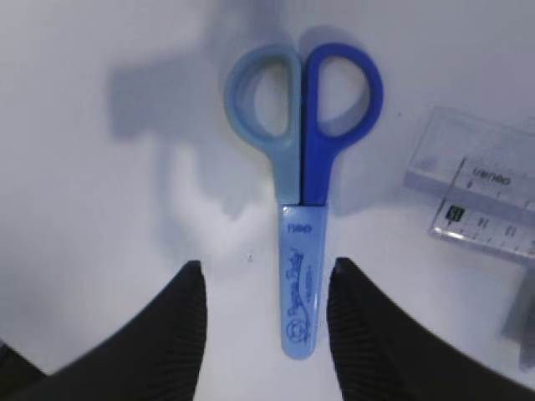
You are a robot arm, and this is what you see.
(1) Is the target, the scissors, left or right of where the fingers are? Tell me briefly.
Solution: Confirmed: right.
(2) How far forward of the tool tip is the scissors, along the tool axis? Tell me briefly.
Solution: Roughly 3.7 cm.
(3) According to the camera on the gripper, do we move up or down to point at the scissors? Tell me briefly.
Solution: Up.
